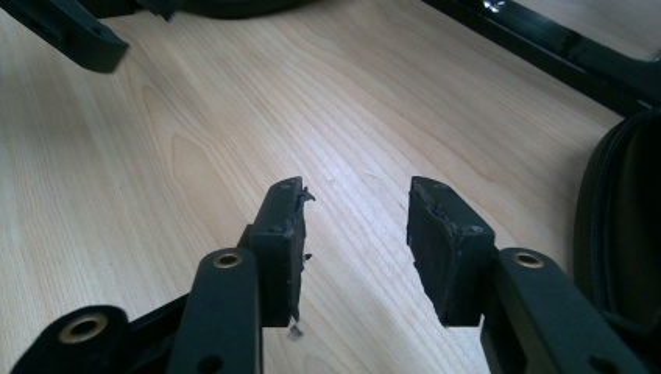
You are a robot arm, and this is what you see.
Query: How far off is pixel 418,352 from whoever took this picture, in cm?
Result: Somewhere near 15 cm.
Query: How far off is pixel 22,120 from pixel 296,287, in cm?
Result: Best guess: 28 cm.
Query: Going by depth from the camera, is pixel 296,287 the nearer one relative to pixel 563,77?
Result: Yes.
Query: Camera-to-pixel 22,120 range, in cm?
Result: The depth is 24 cm.
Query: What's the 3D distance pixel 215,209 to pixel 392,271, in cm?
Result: ~10 cm
